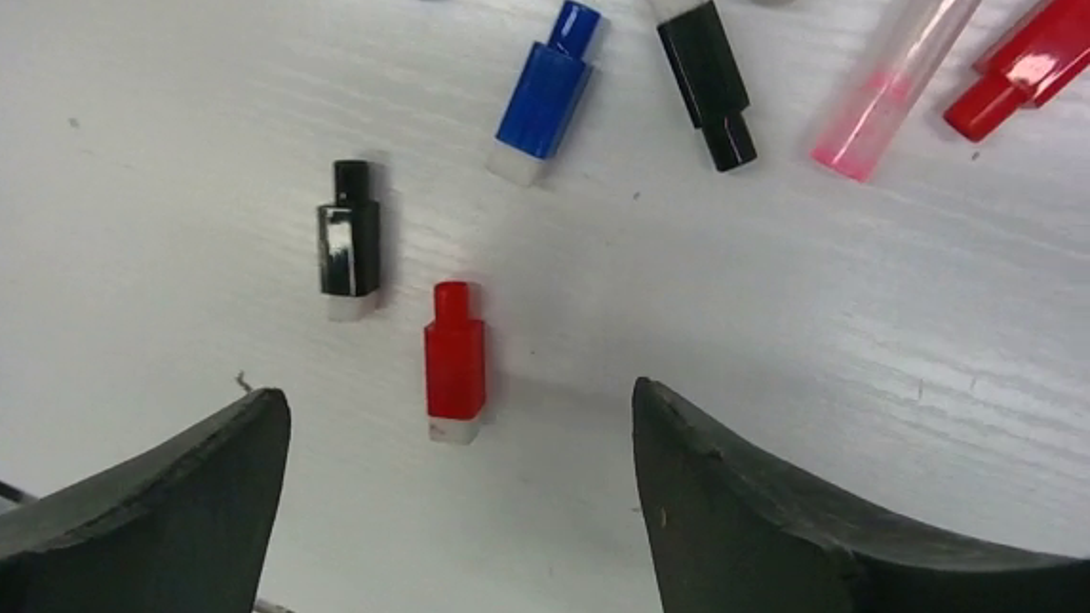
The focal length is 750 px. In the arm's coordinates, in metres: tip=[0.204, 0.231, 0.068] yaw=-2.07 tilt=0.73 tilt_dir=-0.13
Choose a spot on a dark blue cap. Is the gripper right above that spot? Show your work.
Dark blue cap: at (554, 73)
Where the gripper would land: (518, 349)
Offset right in the image ≈ 0.012 m
Offset up in the image ≈ 0.066 m
Image right, in the arm's axes = (cos(yaw), sin(yaw)) = (cos(-2.07), sin(-2.07)) = (-0.479, -0.878)
Image up, in the arm's axes = (-sin(yaw), cos(yaw)) = (0.878, -0.479)
Move = offset right × image right + offset up × image up = 0.012 × (-0.479, -0.878) + 0.066 × (0.878, -0.479) = (0.052, -0.042) m
Goal = tip + move = (0.204, 0.231) + (0.052, -0.042) = (0.256, 0.189) m
Distance to move = √(0.052² + (-0.042)²) = 0.067 m
Lined up (within 0.02 m)? 0.067 ≥ 0.02, so no
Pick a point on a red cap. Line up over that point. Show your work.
Red cap: at (457, 334)
Where the gripper would land: (518, 349)
Offset right in the image ≈ -0.012 m
Offset up in the image ≈ 0.006 m
Image right, in the arm's axes = (cos(yaw), sin(yaw)) = (cos(-2.07), sin(-2.07)) = (-0.479, -0.878)
Image up, in the arm's axes = (-sin(yaw), cos(yaw)) = (0.878, -0.479)
Move = offset right × image right + offset up × image up = -0.012 × (-0.479, -0.878) + 0.006 × (0.878, -0.479) = (0.011, 0.008) m
Goal = tip + move = (0.204, 0.231) + (0.011, 0.008) = (0.215, 0.239) m
Distance to move = √(0.011² + 0.008²) = 0.014 m
Lined up to begin with (within 0.02 m)? 0.014 < 0.02, so yes
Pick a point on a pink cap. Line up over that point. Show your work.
Pink cap: at (923, 23)
Where the gripper would land: (518, 349)
Offset right in the image ≈ 0.083 m
Offset up in the image ≈ 0.073 m
Image right, in the arm's axes = (cos(yaw), sin(yaw)) = (cos(-2.07), sin(-2.07)) = (-0.479, -0.878)
Image up, in the arm's axes = (-sin(yaw), cos(yaw)) = (0.878, -0.479)
Move = offset right × image right + offset up × image up = 0.083 × (-0.479, -0.878) + 0.073 × (0.878, -0.479) = (0.024, -0.108) m
Goal = tip + move = (0.204, 0.231) + (0.024, -0.108) = (0.228, 0.123) m
Distance to move = √(0.024² + (-0.108)²) = 0.111 m
Lined up to begin with (within 0.02 m)? 0.111 ≥ 0.02, so no
